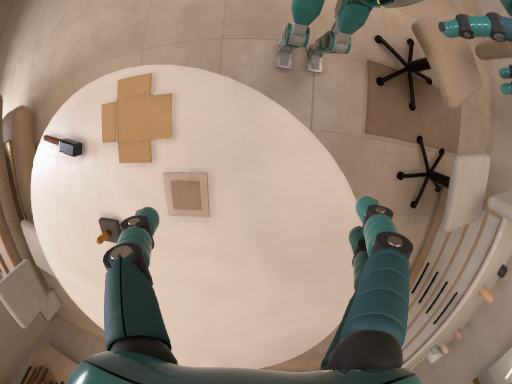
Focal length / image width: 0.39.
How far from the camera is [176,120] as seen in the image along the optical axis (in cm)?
47.0

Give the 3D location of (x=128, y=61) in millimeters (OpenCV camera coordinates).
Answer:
(-937, -959, 1048)

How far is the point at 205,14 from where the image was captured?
0.961 meters

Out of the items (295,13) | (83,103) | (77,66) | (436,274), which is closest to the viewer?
(83,103)

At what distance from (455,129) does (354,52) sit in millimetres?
1255

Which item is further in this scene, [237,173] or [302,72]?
[302,72]

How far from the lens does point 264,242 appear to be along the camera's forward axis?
1.917ft

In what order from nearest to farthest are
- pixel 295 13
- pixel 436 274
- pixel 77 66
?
pixel 295 13, pixel 77 66, pixel 436 274

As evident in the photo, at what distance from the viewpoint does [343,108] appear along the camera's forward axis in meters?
1.180

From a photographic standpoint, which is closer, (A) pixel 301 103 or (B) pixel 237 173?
(B) pixel 237 173

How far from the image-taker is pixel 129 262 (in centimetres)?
6.8

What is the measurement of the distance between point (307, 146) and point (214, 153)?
0.238 m

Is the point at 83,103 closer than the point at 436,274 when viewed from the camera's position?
Yes

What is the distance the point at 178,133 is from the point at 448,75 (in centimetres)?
127.7

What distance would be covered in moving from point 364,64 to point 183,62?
1.240 meters

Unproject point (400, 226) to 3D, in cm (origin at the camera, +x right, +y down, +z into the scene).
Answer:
(130.8, 31.2, 147.7)

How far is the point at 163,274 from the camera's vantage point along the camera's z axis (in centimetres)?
63.7

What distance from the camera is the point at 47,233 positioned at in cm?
60.8

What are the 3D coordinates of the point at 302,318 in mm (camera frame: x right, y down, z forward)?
(195, 532, 714)

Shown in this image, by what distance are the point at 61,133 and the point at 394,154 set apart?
6.384 feet

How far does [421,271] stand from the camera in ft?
4.842

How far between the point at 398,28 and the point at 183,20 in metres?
1.639

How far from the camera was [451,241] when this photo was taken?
3.760 feet
